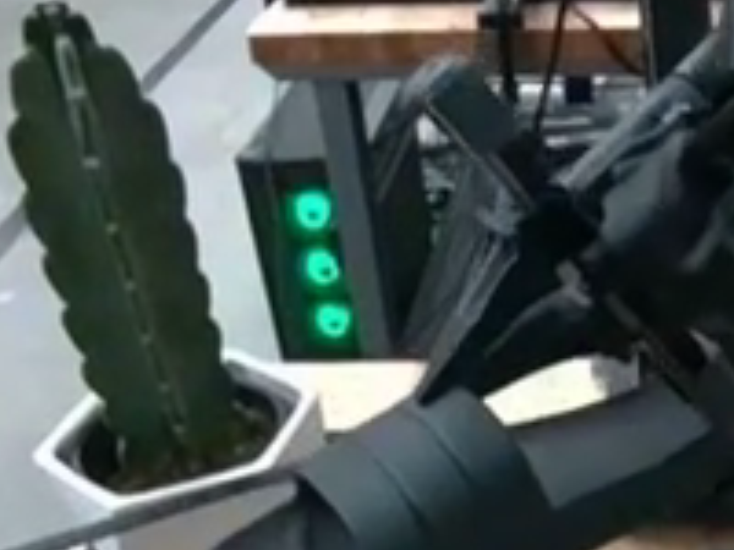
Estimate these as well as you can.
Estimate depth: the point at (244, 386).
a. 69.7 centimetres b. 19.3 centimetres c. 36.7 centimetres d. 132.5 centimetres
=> a
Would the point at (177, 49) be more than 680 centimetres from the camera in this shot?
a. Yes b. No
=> b
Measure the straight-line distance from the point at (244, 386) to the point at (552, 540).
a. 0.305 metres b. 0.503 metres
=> a
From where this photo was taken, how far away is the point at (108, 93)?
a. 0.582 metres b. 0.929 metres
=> a
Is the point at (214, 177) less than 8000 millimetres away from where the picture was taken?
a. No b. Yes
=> b
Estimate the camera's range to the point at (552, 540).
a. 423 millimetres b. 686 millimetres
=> a
